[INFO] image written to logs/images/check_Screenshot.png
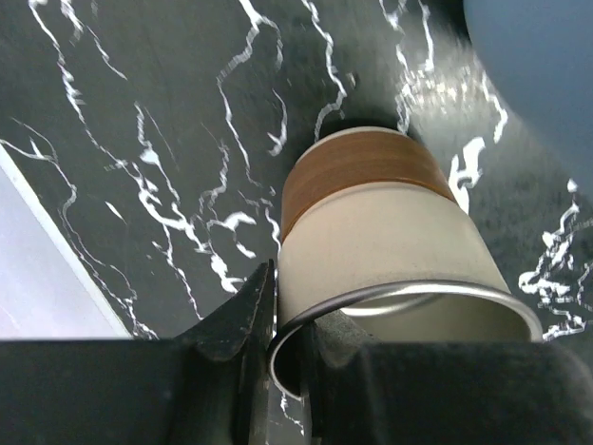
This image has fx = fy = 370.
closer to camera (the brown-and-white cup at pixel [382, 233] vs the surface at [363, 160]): the brown-and-white cup at pixel [382, 233]
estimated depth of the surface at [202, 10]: 12.9 cm
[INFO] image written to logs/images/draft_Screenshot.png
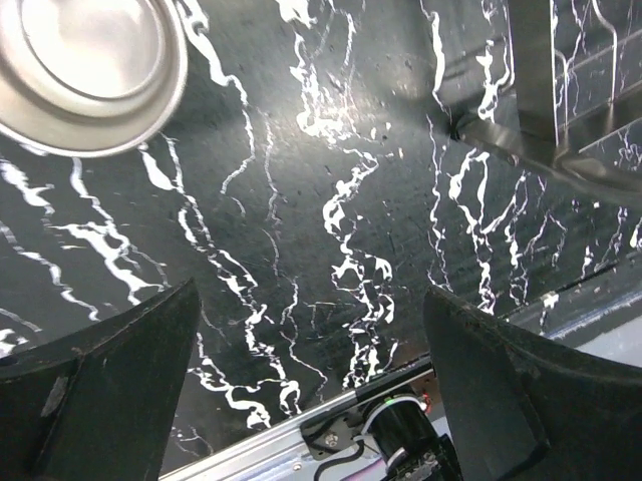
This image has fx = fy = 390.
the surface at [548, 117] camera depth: 22.0 cm
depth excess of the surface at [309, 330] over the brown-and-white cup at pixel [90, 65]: 14.4 cm
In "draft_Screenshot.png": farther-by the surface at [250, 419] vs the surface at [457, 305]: 26.8 cm
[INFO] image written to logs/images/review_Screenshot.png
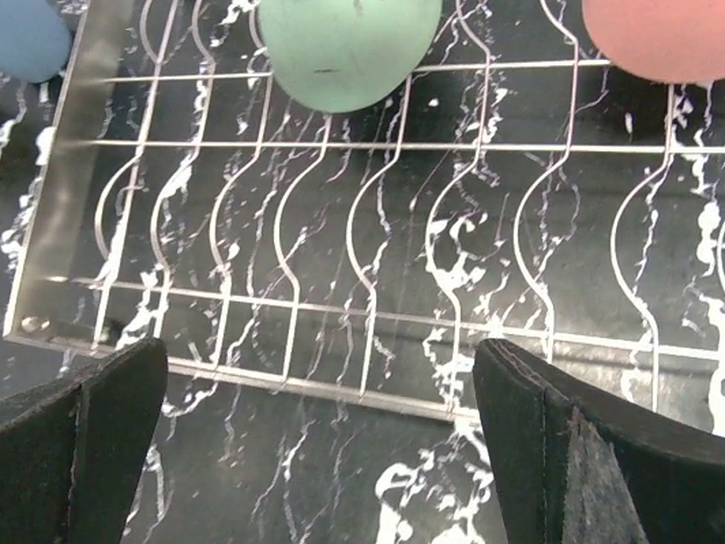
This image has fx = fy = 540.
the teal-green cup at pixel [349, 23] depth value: 22.7 cm
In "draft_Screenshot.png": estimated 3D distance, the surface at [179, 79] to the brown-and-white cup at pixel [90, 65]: 4.4 cm
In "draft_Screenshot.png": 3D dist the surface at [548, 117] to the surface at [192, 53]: 20.3 cm
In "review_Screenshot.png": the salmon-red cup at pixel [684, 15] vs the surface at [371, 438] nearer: the salmon-red cup at pixel [684, 15]
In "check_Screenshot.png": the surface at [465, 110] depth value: 14.9 cm
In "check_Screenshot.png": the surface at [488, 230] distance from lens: 18.6 cm
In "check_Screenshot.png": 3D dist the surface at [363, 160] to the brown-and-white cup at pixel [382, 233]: 3.4 cm
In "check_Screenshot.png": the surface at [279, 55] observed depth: 13.8 cm
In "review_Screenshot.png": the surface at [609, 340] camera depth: 25.4 cm
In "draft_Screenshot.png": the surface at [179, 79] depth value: 21.9 cm
